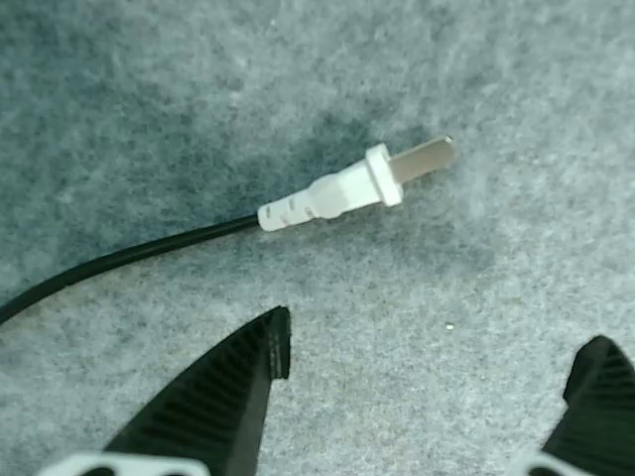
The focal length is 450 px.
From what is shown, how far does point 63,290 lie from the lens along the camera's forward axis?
0.135 m

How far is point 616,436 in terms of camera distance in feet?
0.258

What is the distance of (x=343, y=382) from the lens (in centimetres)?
14.8

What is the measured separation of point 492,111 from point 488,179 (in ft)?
0.060

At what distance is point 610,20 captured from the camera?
0.365 ft

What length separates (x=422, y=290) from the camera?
137 millimetres

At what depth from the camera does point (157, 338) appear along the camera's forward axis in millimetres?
141

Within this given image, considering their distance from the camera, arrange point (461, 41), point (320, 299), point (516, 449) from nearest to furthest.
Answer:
1. point (461, 41)
2. point (320, 299)
3. point (516, 449)

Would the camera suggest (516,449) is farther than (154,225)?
Yes

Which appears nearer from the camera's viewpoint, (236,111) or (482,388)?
(236,111)

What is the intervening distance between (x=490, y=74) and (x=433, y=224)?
4.2 centimetres

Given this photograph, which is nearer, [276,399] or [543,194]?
[543,194]

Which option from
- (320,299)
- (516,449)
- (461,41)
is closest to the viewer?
(461,41)

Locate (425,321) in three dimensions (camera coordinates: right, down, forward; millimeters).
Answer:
(30, 26, 141)

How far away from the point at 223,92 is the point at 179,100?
0.039ft

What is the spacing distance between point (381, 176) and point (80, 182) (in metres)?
0.083

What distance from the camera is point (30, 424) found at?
0.153m

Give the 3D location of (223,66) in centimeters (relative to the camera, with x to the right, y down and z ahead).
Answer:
(-2.7, -4.4, 11.5)

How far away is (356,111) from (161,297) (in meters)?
0.080

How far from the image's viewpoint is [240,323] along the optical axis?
14.0cm

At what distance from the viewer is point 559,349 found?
14.5 cm

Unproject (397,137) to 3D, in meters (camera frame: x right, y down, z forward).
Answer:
(0.018, -0.027, 0.121)
